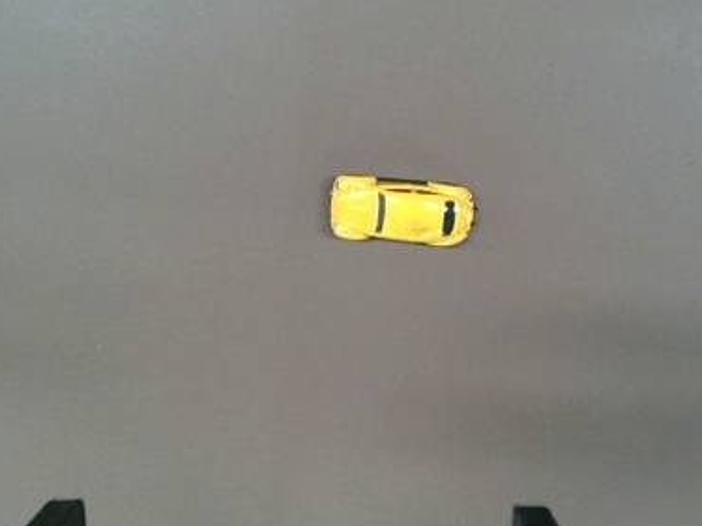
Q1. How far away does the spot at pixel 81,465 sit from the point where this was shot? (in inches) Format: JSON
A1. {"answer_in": 24.3}

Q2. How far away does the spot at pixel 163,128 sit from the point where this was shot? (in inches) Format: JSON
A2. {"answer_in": 21.7}

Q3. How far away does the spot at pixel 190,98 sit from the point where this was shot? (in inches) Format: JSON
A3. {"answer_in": 21.4}

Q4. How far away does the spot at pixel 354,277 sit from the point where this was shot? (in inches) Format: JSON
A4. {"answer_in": 22.4}

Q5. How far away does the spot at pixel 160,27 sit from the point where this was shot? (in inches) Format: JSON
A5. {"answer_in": 21.0}

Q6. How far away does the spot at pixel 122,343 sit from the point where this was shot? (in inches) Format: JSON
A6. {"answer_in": 23.2}

